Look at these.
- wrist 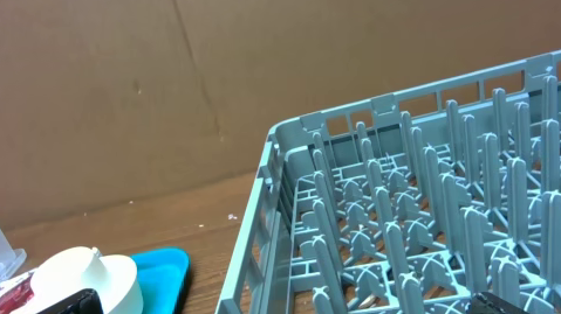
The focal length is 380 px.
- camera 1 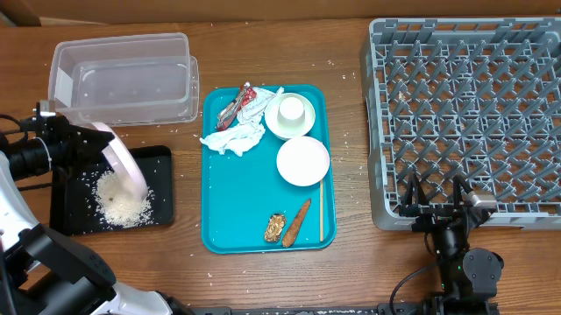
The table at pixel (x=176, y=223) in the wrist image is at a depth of 22.4 in.
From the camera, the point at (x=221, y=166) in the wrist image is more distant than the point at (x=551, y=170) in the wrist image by 12.3 in.
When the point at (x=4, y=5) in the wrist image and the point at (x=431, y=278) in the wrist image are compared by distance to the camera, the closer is the point at (x=431, y=278) in the wrist image.
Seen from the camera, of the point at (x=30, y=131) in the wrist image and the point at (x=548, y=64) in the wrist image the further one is the point at (x=30, y=131) in the wrist image.
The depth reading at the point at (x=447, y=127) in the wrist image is 18.9 in.
